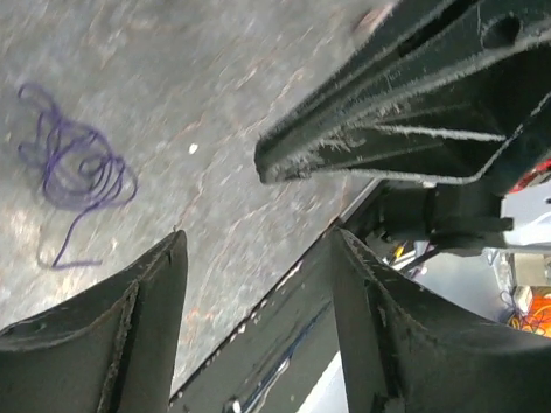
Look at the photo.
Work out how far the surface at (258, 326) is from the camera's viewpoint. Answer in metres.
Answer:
0.412 metres
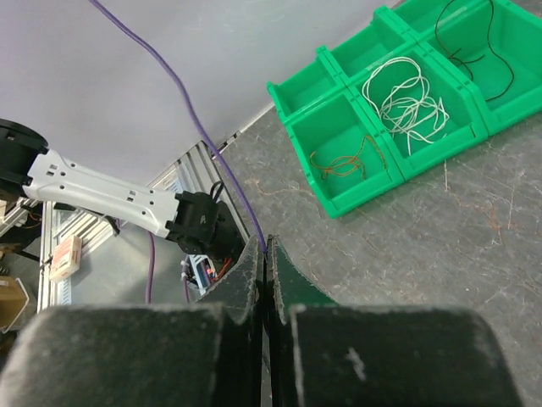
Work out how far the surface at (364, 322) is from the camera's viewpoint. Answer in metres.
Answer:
0.033 metres
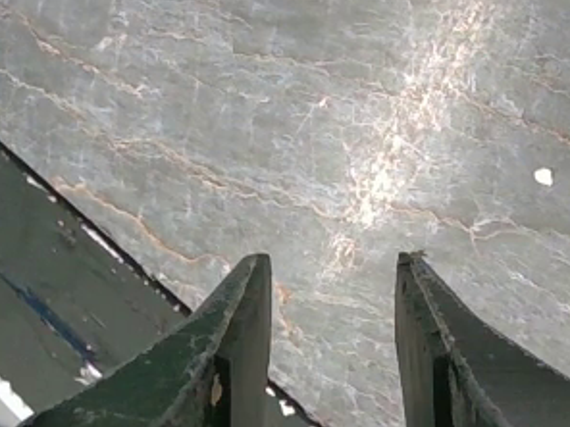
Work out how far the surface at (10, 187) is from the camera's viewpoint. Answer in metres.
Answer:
0.427 metres
